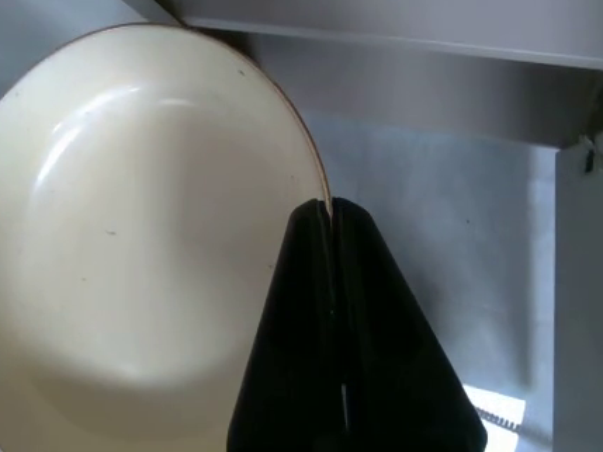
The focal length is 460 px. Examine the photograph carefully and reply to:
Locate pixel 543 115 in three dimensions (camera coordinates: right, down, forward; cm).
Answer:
(32.2, -14.7, 61.4)

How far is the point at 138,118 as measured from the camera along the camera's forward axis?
0.179 meters

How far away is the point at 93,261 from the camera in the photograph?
18.5 cm

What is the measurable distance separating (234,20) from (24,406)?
1.114 feet

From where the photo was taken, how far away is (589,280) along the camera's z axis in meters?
0.488

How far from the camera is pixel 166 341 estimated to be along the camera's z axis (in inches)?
7.09

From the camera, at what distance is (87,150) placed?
184mm

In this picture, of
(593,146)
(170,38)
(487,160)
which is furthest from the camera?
(487,160)

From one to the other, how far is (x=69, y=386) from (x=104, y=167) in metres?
0.088

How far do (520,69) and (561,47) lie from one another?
28.6cm

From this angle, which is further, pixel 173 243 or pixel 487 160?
pixel 487 160

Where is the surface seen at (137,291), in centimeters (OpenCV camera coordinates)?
(-6.6, 2.6, 18.3)

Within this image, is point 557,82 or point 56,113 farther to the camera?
point 557,82

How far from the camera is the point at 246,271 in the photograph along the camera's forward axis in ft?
0.562

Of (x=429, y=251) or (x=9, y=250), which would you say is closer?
(x=9, y=250)

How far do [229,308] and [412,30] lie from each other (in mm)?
296

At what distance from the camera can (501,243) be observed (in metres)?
0.768

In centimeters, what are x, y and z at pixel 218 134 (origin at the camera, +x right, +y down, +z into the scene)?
(-3.1, -3.4, 17.0)

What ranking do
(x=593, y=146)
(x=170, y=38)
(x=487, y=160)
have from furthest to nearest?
(x=487, y=160) → (x=593, y=146) → (x=170, y=38)

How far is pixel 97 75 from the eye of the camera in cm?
17.1

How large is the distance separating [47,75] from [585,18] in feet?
1.213

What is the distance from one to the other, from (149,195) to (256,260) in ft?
0.170

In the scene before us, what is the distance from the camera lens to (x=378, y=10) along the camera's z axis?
374mm
